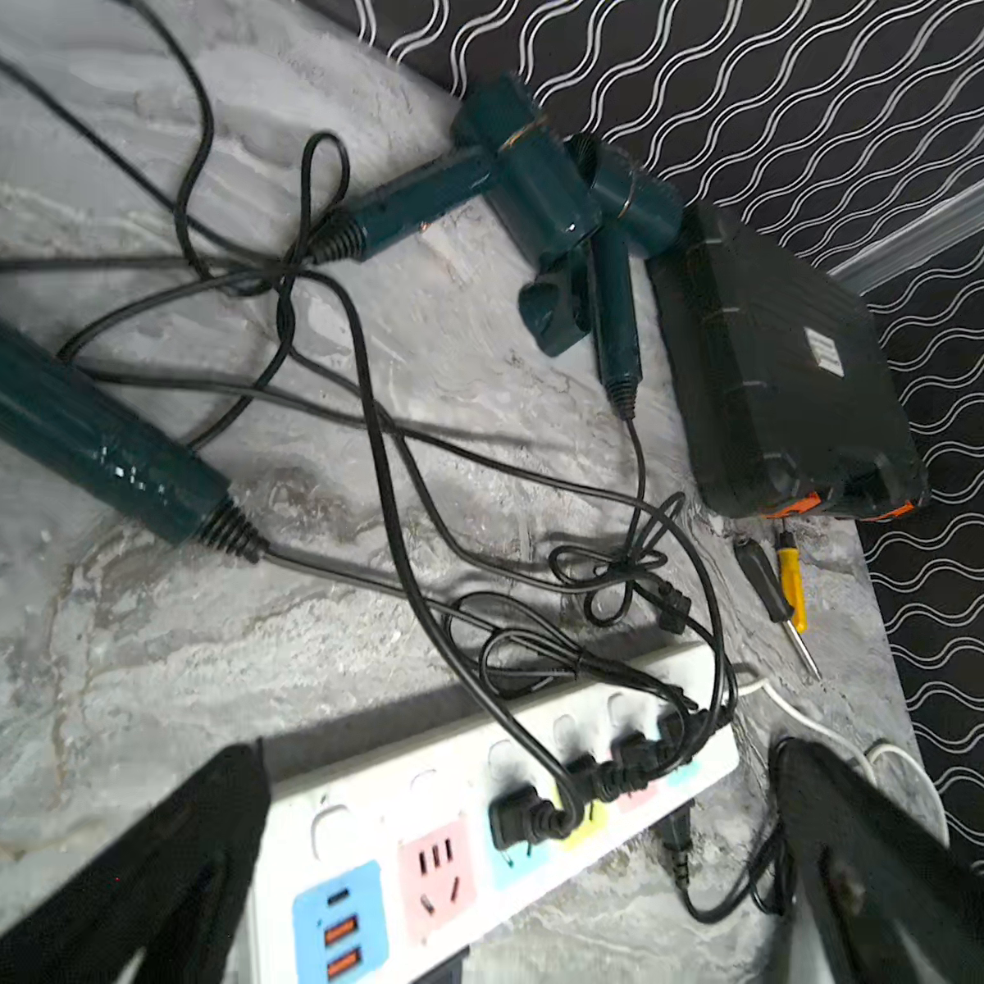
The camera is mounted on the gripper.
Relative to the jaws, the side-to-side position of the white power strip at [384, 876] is 2.2 inches to the left.
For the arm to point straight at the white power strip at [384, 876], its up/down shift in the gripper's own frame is 5.8 inches down.
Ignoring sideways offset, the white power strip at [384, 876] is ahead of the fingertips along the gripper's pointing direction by 2.5 inches.
